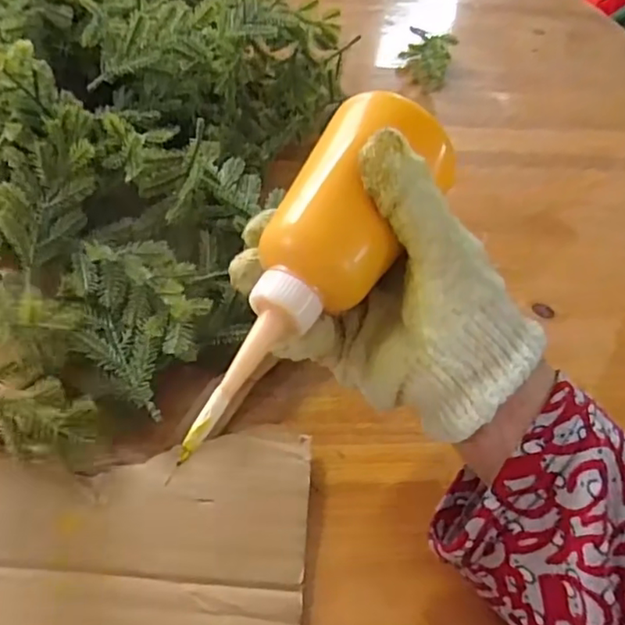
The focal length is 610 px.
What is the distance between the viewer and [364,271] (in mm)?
271

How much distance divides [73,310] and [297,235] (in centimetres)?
15.2

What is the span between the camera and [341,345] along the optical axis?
0.982 feet

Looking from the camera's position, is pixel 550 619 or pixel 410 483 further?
pixel 410 483

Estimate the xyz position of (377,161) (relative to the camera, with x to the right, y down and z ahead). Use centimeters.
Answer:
(2.7, -6.2, 25.1)

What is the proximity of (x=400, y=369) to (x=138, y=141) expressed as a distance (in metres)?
0.225

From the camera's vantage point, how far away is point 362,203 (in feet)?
0.871

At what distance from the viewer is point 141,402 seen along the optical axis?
1.043ft

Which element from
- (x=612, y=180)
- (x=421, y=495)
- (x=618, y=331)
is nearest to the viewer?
(x=421, y=495)

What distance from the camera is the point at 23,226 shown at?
0.358 metres

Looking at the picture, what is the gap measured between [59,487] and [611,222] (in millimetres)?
443

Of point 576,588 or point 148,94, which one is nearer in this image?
point 576,588

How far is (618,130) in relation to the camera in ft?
1.857

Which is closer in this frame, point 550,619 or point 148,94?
point 550,619

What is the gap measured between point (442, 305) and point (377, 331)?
41 mm

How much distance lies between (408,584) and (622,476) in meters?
0.115

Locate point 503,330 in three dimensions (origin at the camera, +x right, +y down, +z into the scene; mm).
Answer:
(80, 7, 257)

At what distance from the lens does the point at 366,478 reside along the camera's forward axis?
33.8 cm

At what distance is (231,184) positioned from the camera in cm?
41.7

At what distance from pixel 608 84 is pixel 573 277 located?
298 millimetres

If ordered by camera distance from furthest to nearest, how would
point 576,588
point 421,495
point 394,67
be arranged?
point 394,67, point 421,495, point 576,588

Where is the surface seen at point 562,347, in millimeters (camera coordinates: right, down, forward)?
(170, 24, 414)

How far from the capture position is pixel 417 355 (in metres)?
0.265
